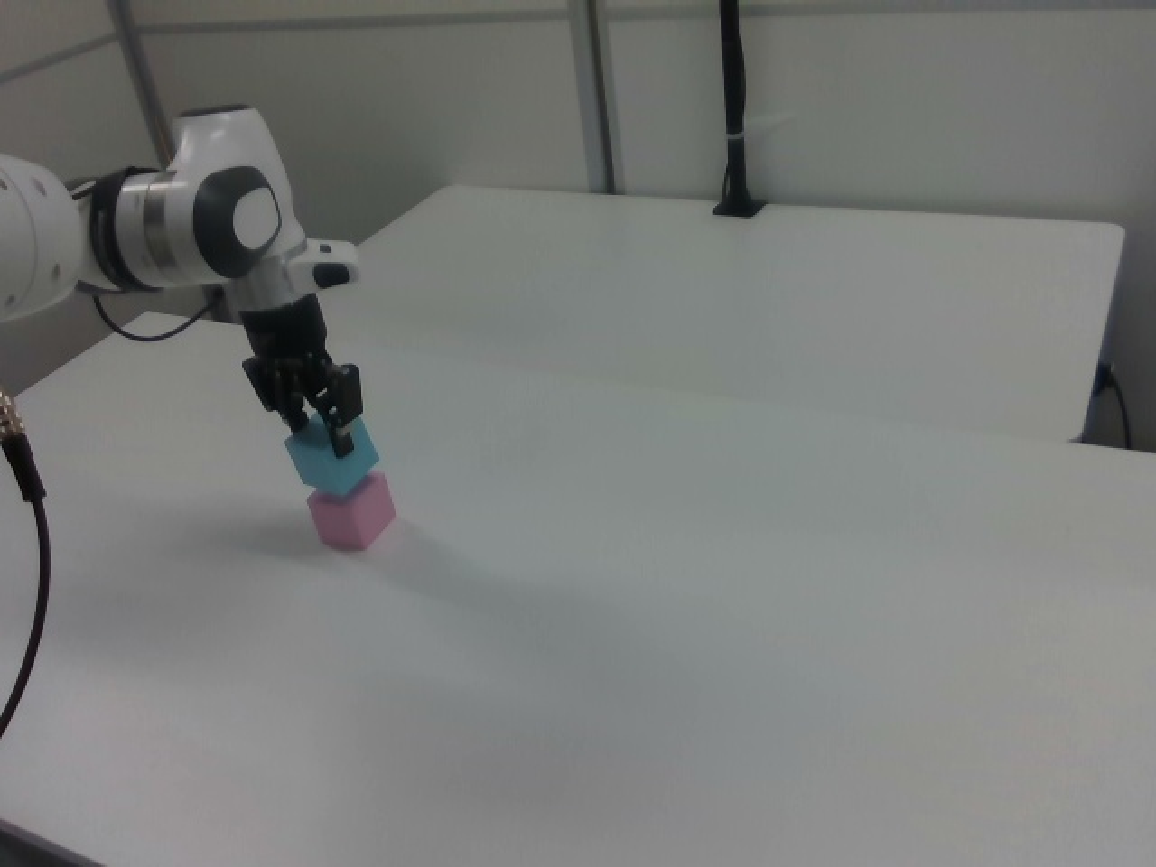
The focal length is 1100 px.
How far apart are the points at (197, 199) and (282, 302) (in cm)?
15.5
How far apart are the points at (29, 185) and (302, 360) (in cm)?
40.6
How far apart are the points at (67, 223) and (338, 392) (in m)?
0.388
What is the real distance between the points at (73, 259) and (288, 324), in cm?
33.2
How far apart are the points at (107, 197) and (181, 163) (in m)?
0.067
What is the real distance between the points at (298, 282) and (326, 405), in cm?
13.5
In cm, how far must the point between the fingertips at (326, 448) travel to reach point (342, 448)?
3.6
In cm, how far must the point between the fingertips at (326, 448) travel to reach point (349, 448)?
3.9
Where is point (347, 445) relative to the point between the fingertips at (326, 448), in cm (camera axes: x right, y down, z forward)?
2.9, -0.4, -2.9
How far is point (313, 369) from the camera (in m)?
1.079
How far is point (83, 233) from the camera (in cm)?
73.2
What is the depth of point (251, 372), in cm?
113.5
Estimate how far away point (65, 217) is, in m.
0.712
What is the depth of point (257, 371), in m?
1.134
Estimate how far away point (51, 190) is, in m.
0.707
